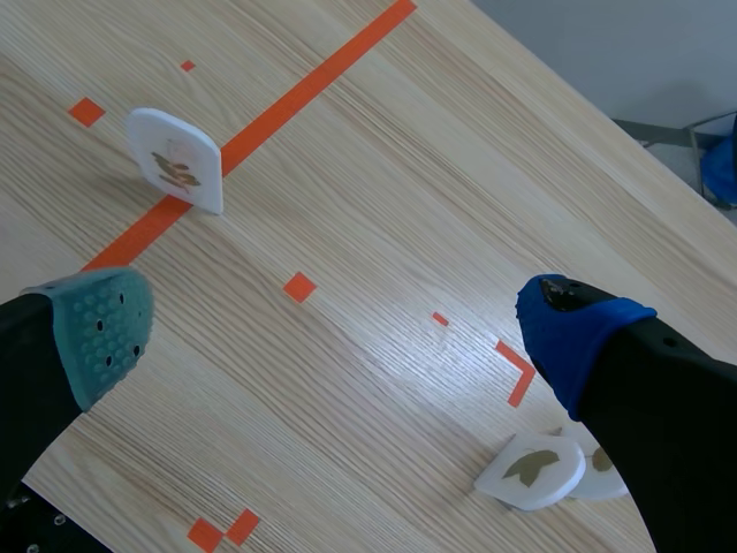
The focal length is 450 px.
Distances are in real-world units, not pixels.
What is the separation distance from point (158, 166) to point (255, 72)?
144 millimetres

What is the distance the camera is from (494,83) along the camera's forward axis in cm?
48.2

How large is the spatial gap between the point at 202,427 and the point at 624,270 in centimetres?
41.9

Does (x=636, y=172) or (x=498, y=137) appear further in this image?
(x=636, y=172)

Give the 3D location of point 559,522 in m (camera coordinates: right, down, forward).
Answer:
(0.148, 0.200, 0.360)

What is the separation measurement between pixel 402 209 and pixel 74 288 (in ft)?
1.096

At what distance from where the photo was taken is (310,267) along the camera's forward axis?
1.186ft

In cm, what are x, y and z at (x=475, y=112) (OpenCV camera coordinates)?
(10.2, -16.6, 46.1)

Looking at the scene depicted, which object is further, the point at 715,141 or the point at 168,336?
the point at 715,141

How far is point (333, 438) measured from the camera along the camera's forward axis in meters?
0.329

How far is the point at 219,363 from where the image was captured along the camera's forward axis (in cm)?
32.1

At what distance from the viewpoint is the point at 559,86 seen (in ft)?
1.677

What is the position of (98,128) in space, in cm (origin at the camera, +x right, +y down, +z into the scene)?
(-21.4, -11.3, 34.5)

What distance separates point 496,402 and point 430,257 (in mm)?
135

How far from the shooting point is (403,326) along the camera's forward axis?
37.0cm

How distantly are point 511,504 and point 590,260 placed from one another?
0.256m

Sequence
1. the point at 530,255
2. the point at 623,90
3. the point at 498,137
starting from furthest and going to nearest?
the point at 623,90 → the point at 498,137 → the point at 530,255

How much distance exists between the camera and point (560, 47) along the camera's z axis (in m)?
1.200

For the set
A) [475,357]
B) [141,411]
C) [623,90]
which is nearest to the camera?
[141,411]

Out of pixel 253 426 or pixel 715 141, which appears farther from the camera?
pixel 715 141

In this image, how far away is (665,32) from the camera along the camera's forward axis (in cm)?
114.1

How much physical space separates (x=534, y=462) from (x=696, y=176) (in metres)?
1.718

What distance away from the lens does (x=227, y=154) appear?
0.368 m
